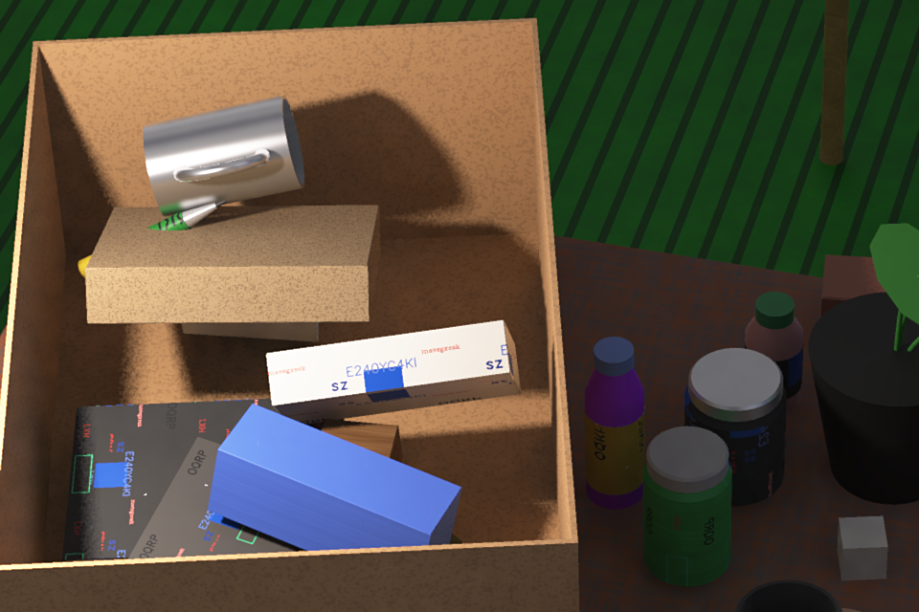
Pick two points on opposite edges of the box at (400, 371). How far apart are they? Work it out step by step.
Physical size ~ 17.9 cm
Endpoints: (271, 390), (515, 356)
Apparent size = sqrt((515 - 271)**2 + (390 - 356)**2) = 246 px
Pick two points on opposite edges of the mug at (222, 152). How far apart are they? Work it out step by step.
Physical size ~ 7.3 cm
Endpoints: (213, 109), (233, 202)
Apparent size = sqrt((233 - 213)**2 + (202 - 109)**2) = 95 px
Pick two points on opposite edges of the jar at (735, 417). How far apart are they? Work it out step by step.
Physical size ~ 12.0 cm
Endpoints: (735, 348), (735, 505)
Apparent size = 505 - 348 = 157 px
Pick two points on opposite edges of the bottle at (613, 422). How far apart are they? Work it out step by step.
Physical size ~ 4.4 cm
Endpoints: (585, 423), (643, 422)
Apparent size = sqrt((643 - 585)**2 + (423 - 422)**2) = 58 px
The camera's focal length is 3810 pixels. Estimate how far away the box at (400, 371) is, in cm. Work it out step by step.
Depth = focal length * physical size / apparent size = 3810 * 17.9 / 246 = 277.2 cm
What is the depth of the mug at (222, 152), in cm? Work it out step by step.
Depth = focal length * physical size / apparent size = 3810 * 7.3 / 95 = 292.8 cm
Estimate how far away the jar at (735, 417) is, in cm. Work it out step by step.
Depth = focal length * physical size / apparent size = 3810 * 12.0 / 157 = 291.2 cm
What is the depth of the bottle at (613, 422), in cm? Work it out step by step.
Depth = focal length * physical size / apparent size = 3810 * 4.4 / 58 = 289.0 cm
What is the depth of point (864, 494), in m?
2.903
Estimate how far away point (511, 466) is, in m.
2.947
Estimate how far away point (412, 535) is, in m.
2.689
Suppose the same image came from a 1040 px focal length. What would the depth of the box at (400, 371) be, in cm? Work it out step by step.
Depth = focal length * physical size / apparent size = 1040 * 17.9 / 246 = 75.7 cm
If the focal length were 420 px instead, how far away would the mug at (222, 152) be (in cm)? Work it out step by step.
Depth = focal length * physical size / apparent size = 420 * 7.3 / 95 = 32.3 cm
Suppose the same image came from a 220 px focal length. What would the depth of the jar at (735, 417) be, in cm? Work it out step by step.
Depth = focal length * physical size / apparent size = 220 * 12.0 / 157 = 16.8 cm
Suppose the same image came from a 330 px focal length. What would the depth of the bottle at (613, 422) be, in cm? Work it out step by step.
Depth = focal length * physical size / apparent size = 330 * 4.4 / 58 = 25.0 cm
